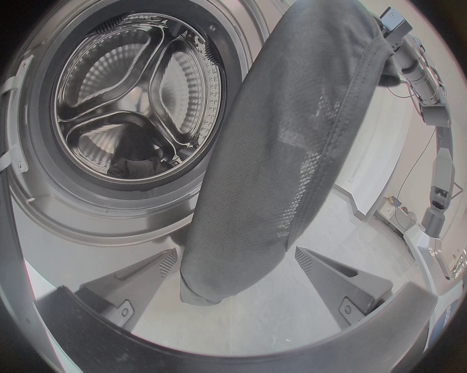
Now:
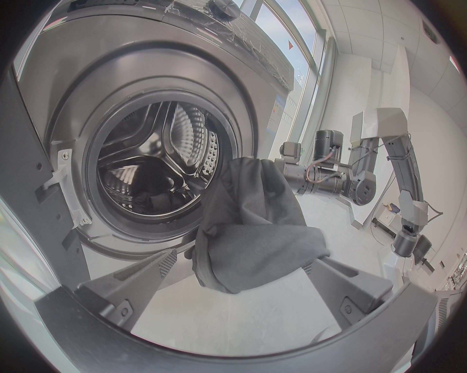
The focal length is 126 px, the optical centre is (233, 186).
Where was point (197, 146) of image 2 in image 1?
[194, 108]
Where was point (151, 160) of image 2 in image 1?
[134, 119]
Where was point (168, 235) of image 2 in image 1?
[139, 205]
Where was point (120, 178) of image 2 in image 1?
[97, 143]
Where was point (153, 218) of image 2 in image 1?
[124, 183]
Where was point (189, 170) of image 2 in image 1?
[183, 138]
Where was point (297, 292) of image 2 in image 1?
[310, 287]
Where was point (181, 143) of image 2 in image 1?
[174, 103]
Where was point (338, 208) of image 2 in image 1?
[338, 200]
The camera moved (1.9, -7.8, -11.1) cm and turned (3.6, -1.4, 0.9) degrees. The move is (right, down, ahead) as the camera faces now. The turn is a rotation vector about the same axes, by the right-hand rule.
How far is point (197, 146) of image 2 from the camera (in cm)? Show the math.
Same point in image 1: (194, 108)
Lens distortion: too large to triangulate
Depth ≈ 54.9 cm
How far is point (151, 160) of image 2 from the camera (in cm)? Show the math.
Same point in image 1: (134, 119)
Lens distortion: too large to triangulate
Depth ≈ 42.6 cm
